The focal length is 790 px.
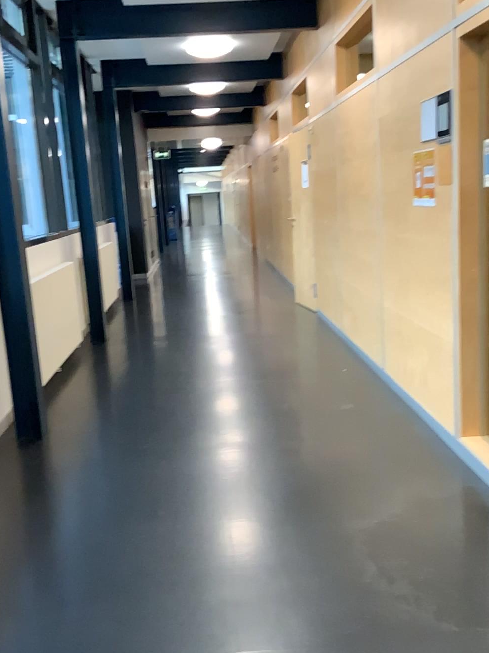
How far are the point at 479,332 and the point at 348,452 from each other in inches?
35.7

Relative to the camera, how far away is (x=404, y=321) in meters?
4.61

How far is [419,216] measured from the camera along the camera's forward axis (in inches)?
171

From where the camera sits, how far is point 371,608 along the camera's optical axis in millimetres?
2609

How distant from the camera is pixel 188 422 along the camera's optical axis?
189 inches

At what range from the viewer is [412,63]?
4167mm

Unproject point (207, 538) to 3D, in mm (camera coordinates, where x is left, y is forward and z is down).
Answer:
(153, 3227, 865)

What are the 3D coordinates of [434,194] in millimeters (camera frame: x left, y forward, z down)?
(-995, 4164, -690)

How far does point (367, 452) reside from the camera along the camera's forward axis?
13.5 ft

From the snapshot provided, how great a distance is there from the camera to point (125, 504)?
3.63 m

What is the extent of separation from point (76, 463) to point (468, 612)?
2334 millimetres

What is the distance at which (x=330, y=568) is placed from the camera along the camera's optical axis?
2907mm

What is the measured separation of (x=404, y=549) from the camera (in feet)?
9.91

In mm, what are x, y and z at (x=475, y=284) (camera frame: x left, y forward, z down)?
(-1106, 3799, -203)
